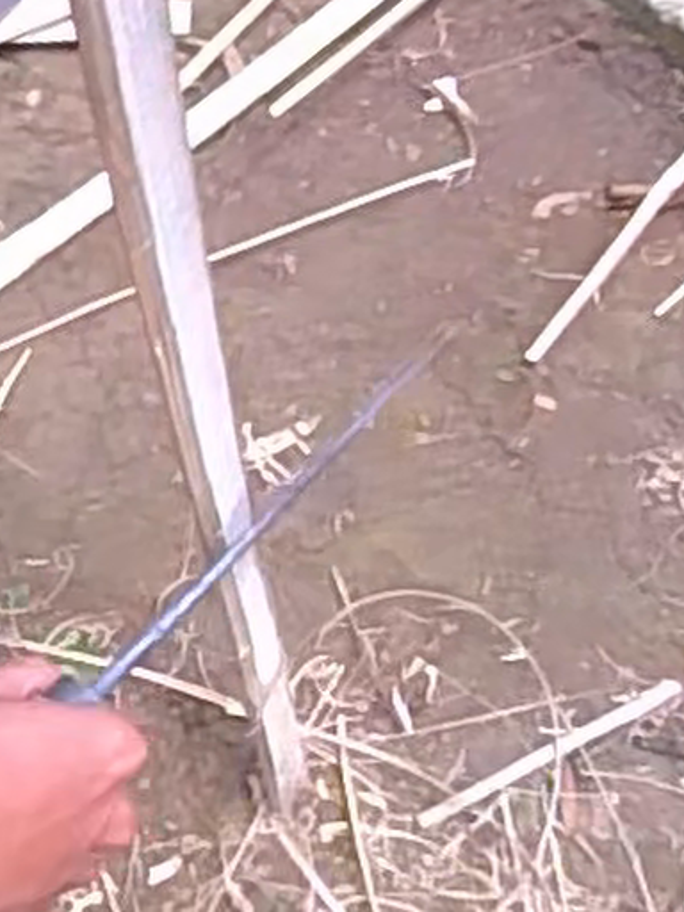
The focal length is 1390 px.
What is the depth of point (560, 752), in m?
0.842
